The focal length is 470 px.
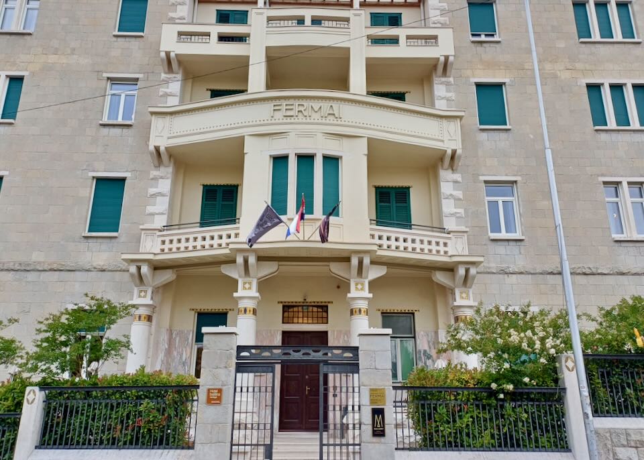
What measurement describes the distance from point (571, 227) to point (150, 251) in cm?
1494

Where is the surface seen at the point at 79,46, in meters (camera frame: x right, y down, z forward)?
(-9.88, -7.47, 19.11)

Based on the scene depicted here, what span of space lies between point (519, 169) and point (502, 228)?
2.46m

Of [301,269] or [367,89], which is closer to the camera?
[301,269]

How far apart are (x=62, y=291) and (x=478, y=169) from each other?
616 inches

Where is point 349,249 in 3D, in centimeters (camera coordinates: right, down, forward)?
(85, 61, 1437)

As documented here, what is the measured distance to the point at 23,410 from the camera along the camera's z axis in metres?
9.16

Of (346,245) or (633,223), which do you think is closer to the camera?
(346,245)

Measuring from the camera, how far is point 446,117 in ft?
56.4

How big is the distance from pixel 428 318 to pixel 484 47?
37.8ft

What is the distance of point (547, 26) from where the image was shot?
1980cm

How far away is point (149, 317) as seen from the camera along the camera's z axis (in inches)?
606

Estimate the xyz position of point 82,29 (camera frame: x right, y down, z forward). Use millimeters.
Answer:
(-9853, -8250, 19328)

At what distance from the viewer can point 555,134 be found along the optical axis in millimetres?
18391

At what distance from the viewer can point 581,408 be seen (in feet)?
30.6

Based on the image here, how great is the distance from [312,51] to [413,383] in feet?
42.0

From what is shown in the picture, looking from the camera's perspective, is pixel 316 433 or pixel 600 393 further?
pixel 316 433

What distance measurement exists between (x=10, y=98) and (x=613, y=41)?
2467 centimetres

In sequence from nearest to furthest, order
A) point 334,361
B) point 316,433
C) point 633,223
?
point 334,361, point 316,433, point 633,223

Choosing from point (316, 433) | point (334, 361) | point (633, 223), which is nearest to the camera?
point (334, 361)

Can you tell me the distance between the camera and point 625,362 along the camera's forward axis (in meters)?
9.91

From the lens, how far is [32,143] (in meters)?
17.9

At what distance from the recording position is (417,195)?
59.4 ft
